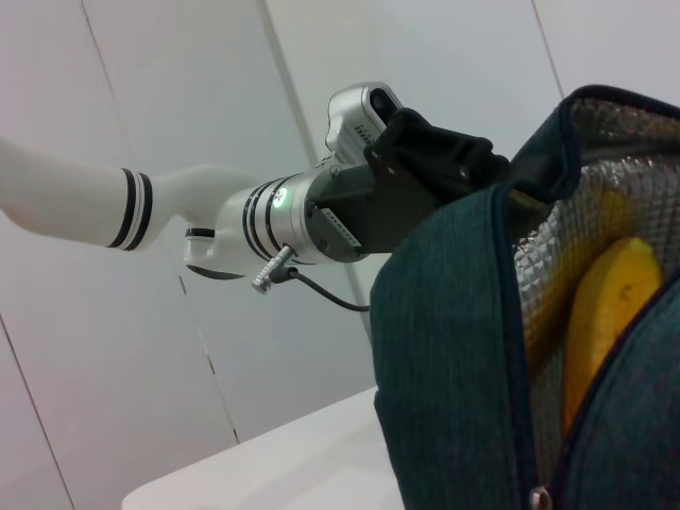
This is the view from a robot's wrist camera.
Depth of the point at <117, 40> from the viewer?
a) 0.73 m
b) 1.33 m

b

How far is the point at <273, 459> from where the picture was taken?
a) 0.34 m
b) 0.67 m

b

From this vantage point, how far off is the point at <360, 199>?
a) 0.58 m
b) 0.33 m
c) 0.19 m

b

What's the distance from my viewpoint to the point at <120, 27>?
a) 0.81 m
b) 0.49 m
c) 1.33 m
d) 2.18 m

c

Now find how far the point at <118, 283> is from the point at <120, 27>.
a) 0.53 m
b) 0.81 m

a

